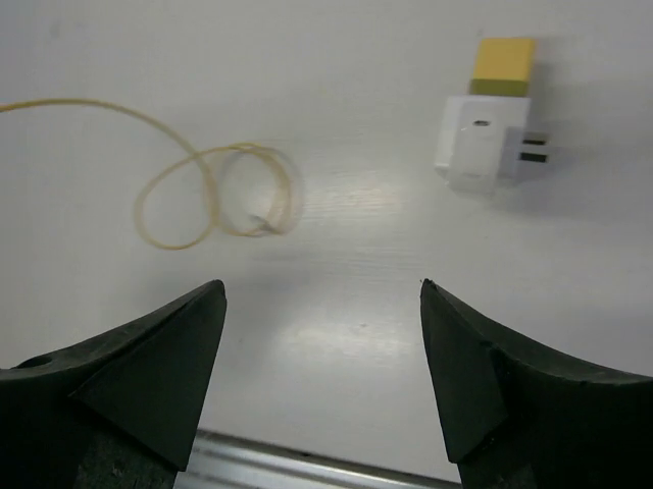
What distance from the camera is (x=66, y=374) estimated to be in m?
0.07

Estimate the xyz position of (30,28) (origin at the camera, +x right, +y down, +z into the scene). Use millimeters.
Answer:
(-456, -322, 594)

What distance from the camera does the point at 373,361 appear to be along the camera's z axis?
1.274 feet

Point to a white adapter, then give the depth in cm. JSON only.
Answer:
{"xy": [482, 151], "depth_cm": 29.0}

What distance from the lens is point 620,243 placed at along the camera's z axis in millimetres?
309

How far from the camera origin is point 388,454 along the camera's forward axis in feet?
1.26

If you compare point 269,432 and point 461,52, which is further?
point 269,432

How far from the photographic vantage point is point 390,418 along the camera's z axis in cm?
38.3

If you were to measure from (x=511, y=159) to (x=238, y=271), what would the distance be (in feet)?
0.98

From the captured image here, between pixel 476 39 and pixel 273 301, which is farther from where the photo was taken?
pixel 273 301

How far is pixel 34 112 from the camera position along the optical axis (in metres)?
0.59

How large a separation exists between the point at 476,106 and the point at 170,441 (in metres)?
0.29

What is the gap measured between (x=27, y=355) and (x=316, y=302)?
19.78 inches

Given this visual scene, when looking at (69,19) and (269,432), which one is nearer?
(269,432)

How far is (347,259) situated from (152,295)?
0.877 feet

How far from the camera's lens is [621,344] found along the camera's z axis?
12.17 inches

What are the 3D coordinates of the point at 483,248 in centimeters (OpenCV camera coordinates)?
(12.9, 0.5, 34.8)

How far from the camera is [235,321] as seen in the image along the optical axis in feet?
1.48
